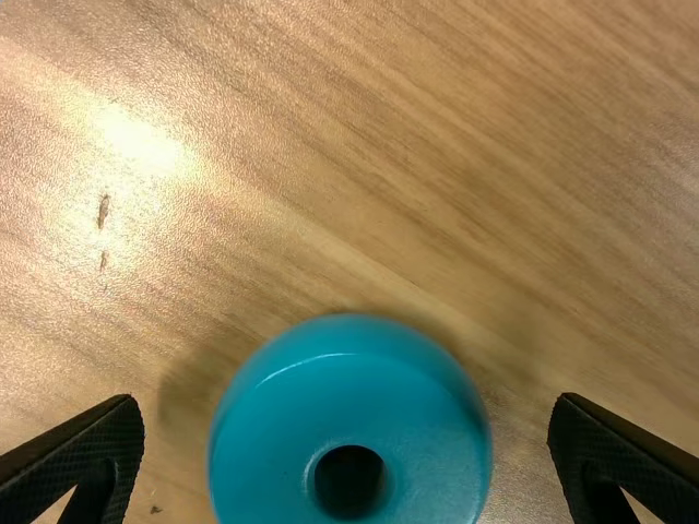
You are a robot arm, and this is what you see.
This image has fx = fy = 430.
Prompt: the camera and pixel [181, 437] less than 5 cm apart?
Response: No.

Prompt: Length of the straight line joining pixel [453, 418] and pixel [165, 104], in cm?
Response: 8.9

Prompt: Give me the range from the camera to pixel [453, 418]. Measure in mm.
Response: 82

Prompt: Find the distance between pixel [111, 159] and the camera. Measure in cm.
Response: 9.3

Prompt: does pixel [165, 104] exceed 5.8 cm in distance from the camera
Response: Yes.

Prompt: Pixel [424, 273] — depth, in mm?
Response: 98

